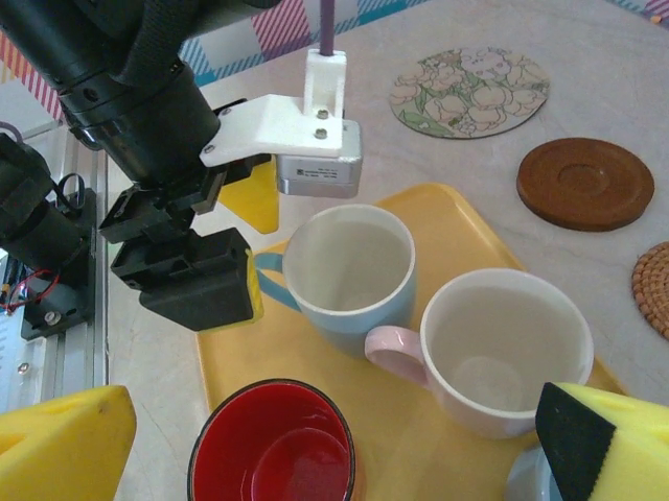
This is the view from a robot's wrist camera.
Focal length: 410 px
Q1. what's the forward distance to the pink handle located at (391, 347) from the fingertips along the tool axis
(Unit: mm)
A1. 115

Q2. How far left or right of the fingertips is the light blue ceramic cup located at (347, 263) in mm? Positive means right.
A2. +11

Q3. How far ahead of the fingertips, in the direction they point, is the red cup located at (277, 443) in mm?
A3. 128

Q4. Report the horizontal and vertical correction that brings the gripper in line with the red cup located at (277, 443). (Unit: mm) Count right and up as positive.
A4. [-38, -172]

Q5. Looking at the wrist camera feed, what's the up/down separation between the yellow tray located at (419, 456) and the gripper's pointing line in mm? Positive means up.
A5. -171

Q6. In this wrist-cam shot, is the yellow tray located at (419, 456) on the left or the right side of the fingers?
A6. right

Q7. I'd like the distance from the camera to the yellow tray located at (419, 456). (Unit: mm)
A7. 273

